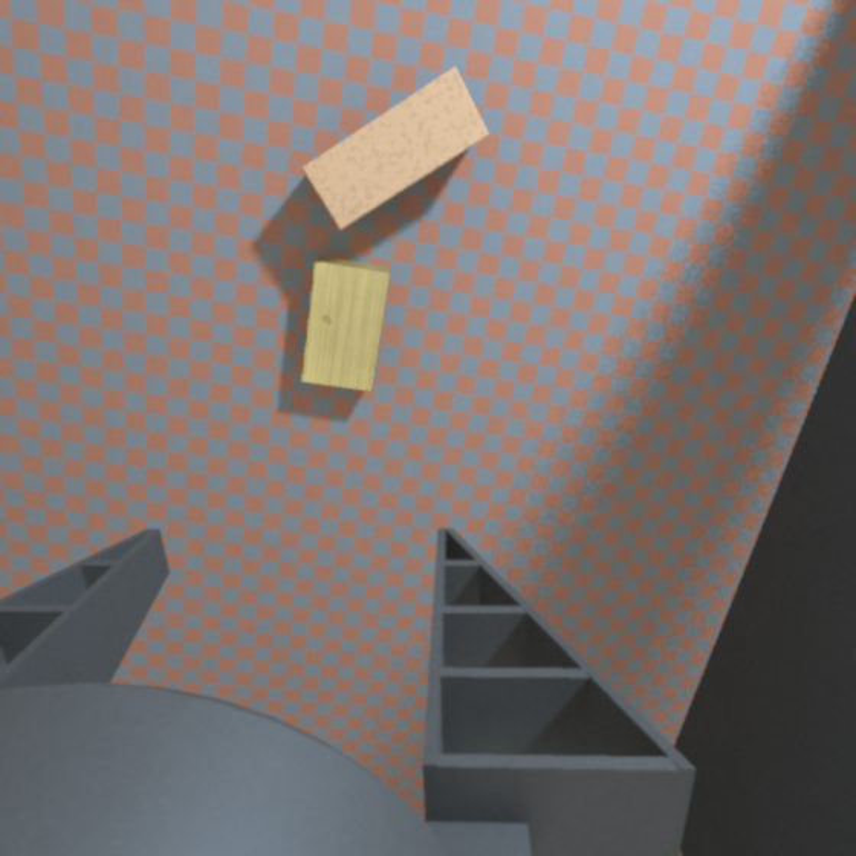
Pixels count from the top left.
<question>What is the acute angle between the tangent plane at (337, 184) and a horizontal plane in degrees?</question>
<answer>0</answer>
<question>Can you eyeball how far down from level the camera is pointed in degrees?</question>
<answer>67</answer>
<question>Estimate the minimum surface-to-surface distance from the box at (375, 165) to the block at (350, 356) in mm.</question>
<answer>19</answer>
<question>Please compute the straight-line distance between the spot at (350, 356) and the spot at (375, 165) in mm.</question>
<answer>101</answer>
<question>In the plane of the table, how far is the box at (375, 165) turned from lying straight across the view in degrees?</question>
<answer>31</answer>
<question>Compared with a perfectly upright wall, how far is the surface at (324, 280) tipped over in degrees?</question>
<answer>90</answer>
